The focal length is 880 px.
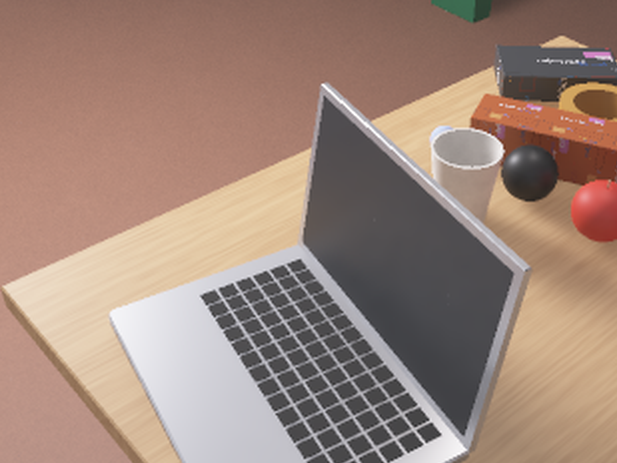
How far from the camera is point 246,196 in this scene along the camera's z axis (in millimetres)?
1042

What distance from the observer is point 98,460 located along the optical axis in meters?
1.888

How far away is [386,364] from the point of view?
0.816 meters

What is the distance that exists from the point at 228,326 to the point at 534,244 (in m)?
0.349

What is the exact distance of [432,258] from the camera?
2.401ft

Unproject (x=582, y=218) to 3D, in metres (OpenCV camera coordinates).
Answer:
(0.298, -0.013, 0.934)

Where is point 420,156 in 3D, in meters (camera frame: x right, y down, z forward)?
(0.141, -0.094, 1.100)

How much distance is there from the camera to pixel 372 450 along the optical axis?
74.3cm

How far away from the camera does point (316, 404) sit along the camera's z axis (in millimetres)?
782

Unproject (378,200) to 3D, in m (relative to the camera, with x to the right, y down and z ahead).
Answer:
(0.063, -0.028, 0.791)

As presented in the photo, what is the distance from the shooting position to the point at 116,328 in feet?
2.836

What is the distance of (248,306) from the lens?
88.0cm

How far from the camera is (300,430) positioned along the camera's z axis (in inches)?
29.96

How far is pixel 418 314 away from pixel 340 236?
13.6cm
